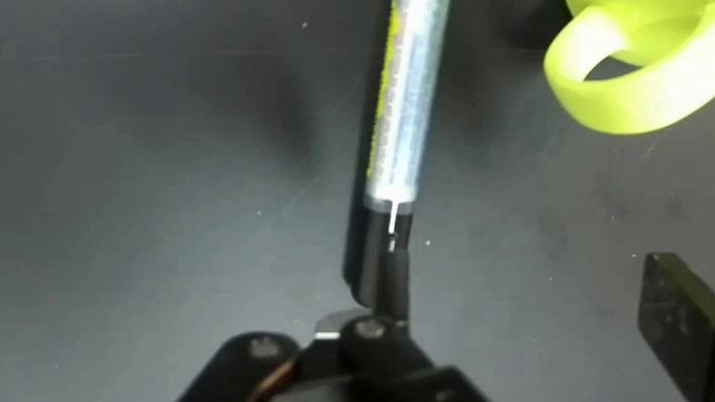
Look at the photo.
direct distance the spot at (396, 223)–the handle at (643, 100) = 9.2 centimeters.
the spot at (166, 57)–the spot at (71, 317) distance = 8.8 centimeters.
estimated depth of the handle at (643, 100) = 16.5 centimeters.
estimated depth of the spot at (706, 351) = 12.6 centimeters.
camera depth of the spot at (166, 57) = 20.6 centimeters.
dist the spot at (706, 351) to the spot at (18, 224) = 19.0 centimeters.
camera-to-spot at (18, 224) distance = 20.7 centimeters.
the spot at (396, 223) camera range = 22.6 centimeters.
